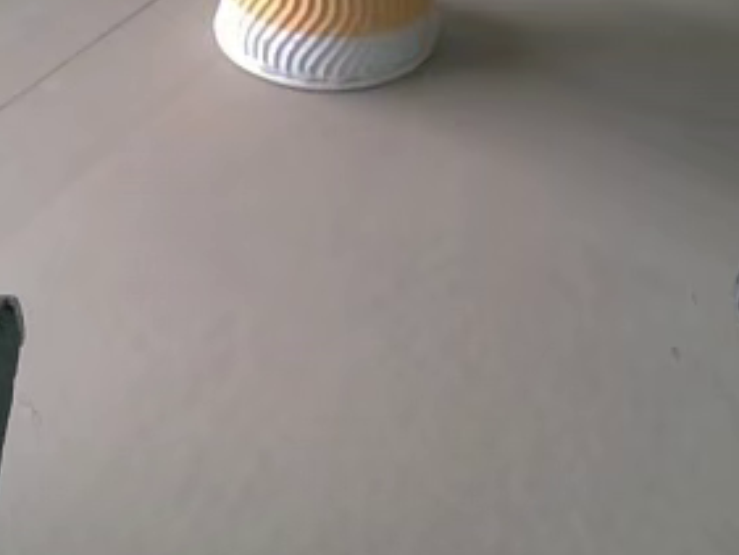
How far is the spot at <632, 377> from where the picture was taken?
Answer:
24.9 cm
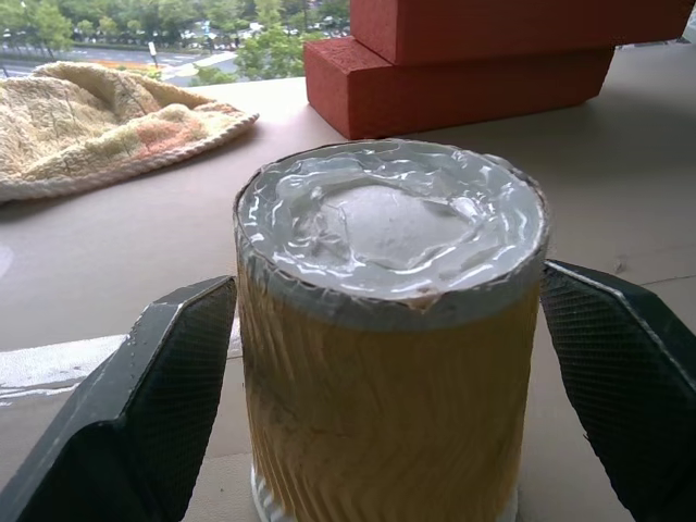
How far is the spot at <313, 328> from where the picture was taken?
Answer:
6.6 cm
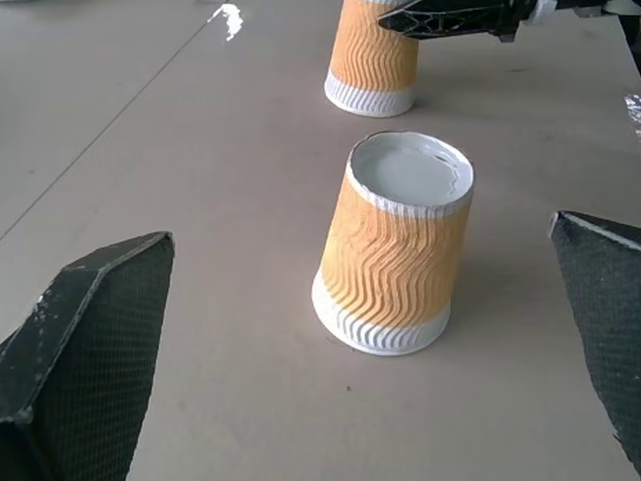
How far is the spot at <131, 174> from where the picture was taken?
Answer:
33.5 cm
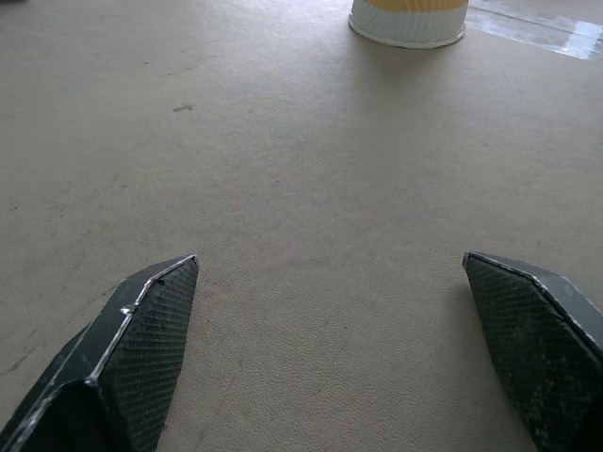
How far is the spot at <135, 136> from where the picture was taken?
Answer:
14.9 cm
